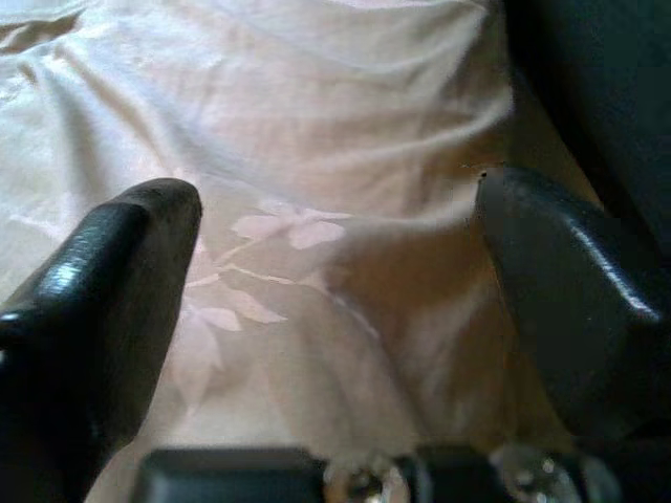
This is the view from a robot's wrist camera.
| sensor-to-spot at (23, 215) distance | 8.9 inches |
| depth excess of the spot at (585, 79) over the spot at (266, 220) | 6.7 inches |
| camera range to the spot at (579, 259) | 2.5 inches |
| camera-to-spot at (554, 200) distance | 2.9 inches |
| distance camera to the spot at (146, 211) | 2.8 inches |
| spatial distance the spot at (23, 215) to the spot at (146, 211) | 8.0 inches |
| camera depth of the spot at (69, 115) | 10.4 inches |
